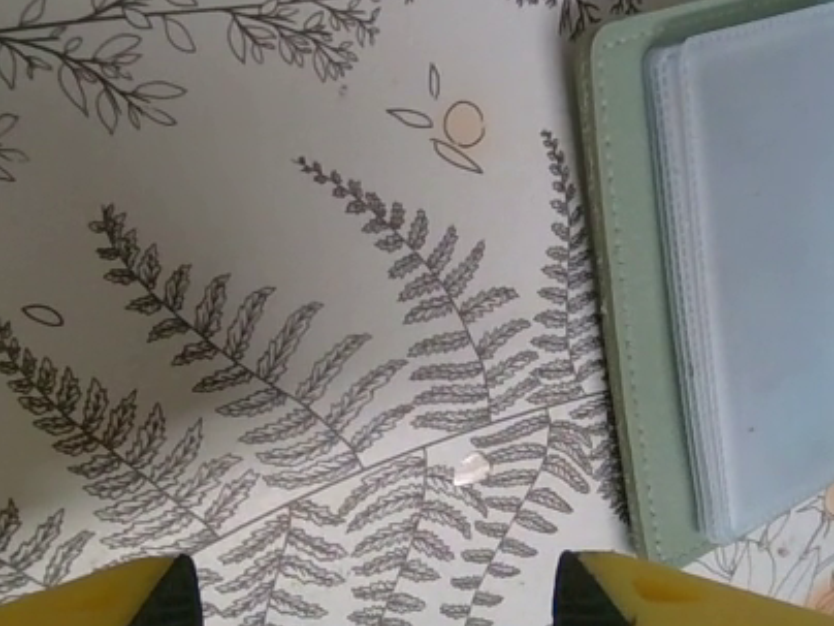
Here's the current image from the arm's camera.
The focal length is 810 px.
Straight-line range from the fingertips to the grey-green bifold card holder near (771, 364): 9.6 cm.
